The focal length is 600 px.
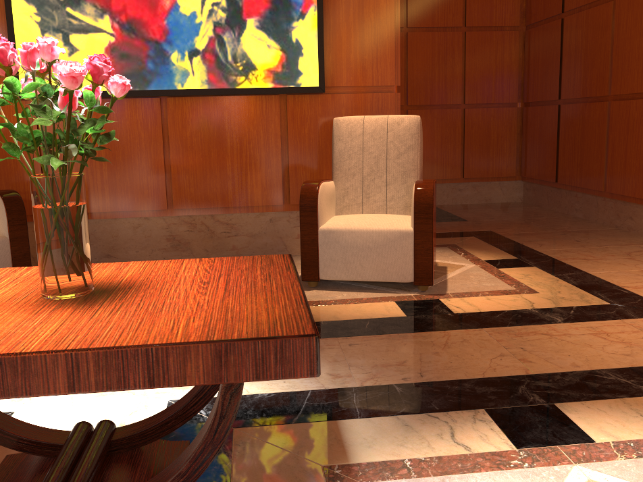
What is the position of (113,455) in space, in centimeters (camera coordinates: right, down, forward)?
(-57, 58, 165)

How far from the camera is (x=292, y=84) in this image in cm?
395

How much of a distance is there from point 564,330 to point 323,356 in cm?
109

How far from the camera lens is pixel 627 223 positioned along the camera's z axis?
192 inches

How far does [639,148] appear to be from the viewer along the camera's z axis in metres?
4.60

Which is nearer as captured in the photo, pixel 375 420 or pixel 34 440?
pixel 34 440

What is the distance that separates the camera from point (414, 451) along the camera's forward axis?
1722mm

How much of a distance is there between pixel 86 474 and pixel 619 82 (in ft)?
15.8

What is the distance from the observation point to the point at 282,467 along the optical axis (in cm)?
166

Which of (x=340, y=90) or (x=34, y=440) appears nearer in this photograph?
(x=34, y=440)

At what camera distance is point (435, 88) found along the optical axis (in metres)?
6.32

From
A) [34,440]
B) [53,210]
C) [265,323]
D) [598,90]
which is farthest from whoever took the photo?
[598,90]

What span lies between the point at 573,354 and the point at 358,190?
1651mm

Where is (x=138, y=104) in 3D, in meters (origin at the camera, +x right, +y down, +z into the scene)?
(-1.21, -0.90, 3.92)

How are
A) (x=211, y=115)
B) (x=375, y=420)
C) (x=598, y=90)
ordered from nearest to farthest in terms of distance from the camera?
(x=375, y=420) < (x=211, y=115) < (x=598, y=90)

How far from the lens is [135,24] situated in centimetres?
376

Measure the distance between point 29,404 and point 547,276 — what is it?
2792 millimetres

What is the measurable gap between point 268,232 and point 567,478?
291cm

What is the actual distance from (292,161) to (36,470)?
284 cm

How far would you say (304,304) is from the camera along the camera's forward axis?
1315mm

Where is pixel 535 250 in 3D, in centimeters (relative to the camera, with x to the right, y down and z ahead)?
(151, 7, 424)

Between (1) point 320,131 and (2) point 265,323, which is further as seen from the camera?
(1) point 320,131

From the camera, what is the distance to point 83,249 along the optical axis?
55.1 inches
